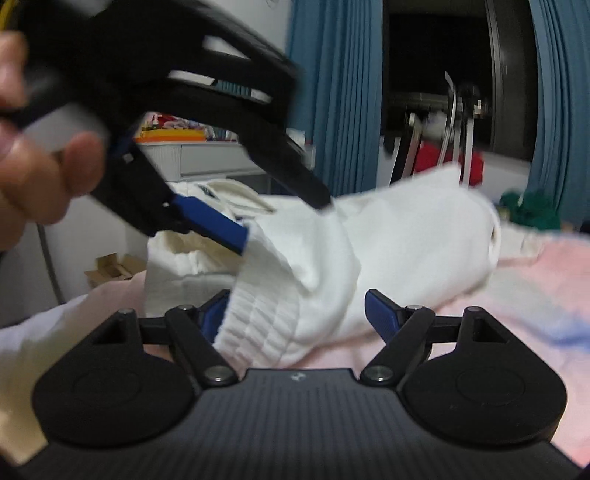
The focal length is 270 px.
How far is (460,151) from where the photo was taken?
3.516 feet

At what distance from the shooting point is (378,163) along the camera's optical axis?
203.5 cm

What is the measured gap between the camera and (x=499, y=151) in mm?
1518

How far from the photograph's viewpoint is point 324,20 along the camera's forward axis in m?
1.726

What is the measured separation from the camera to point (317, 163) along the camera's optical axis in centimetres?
208.9

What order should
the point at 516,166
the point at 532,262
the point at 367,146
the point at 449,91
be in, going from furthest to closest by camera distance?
the point at 367,146
the point at 516,166
the point at 449,91
the point at 532,262

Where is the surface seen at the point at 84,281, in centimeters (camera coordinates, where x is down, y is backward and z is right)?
(25.9, -110.3, -114.0)

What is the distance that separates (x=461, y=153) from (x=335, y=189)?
1.089m

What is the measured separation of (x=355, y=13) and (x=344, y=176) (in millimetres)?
1348

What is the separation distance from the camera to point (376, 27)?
1603mm

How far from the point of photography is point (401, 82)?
1863 mm

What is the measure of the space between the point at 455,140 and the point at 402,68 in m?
1.180

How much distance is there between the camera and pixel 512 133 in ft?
4.670

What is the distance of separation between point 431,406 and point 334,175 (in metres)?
2.054

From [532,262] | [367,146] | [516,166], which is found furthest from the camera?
[367,146]

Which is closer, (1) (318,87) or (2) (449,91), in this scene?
(2) (449,91)

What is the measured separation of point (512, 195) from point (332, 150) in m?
1.314

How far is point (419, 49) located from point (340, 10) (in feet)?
2.317

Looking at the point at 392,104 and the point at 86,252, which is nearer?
the point at 86,252

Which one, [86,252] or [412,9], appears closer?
[86,252]

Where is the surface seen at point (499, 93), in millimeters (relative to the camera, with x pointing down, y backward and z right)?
(-1004, -1406, 1444)

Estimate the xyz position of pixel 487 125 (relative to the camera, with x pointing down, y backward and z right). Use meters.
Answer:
(-0.770, -1.539, 1.349)

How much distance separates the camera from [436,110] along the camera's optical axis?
1.770 meters
